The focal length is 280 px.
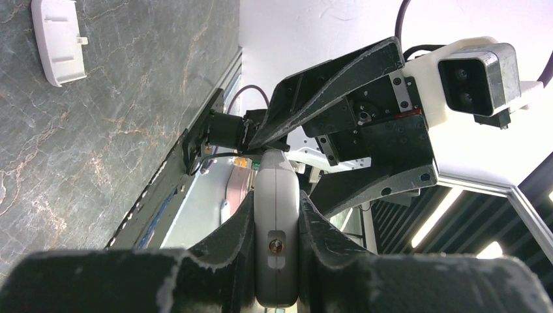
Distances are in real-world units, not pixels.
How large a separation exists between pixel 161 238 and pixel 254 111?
0.831 feet

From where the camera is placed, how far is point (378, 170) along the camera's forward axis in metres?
0.243

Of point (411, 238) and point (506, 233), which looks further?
point (411, 238)

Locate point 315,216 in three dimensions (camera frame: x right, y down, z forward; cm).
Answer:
(1.2, 2.1, 10.1)

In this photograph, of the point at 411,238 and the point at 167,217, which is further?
the point at 411,238

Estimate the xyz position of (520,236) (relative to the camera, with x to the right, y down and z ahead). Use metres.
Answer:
(1.889, 0.624, 2.203)

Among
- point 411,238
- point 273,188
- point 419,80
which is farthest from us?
point 411,238

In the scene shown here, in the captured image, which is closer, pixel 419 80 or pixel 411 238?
pixel 419 80

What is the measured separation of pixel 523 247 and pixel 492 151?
6.431 feet

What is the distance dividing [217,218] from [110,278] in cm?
84.0

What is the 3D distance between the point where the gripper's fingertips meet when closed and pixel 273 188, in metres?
0.049

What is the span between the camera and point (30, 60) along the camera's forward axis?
16.0cm

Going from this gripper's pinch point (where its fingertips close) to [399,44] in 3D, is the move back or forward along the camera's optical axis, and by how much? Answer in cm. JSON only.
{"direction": "forward", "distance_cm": 4.1}

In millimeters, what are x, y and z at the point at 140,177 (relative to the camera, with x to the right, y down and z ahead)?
(-159, 22, 317)

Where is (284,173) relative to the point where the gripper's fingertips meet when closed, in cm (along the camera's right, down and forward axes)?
(0.3, -1.3, -4.6)

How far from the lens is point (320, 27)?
26.62 inches

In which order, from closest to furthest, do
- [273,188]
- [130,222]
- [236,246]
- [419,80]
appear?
1. [236,246]
2. [273,188]
3. [419,80]
4. [130,222]

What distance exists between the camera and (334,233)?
0.283ft

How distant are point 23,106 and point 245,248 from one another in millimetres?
169

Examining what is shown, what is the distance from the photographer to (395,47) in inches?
7.46

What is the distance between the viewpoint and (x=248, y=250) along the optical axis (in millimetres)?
89

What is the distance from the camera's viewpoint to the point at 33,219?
7.18 inches

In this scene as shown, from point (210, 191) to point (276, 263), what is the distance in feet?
1.951

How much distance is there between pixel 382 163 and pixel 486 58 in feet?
0.351

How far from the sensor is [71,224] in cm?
21.9

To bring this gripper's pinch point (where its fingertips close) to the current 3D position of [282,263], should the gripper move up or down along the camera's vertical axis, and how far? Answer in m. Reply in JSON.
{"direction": "down", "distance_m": 0.018}

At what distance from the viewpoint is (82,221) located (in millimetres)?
231
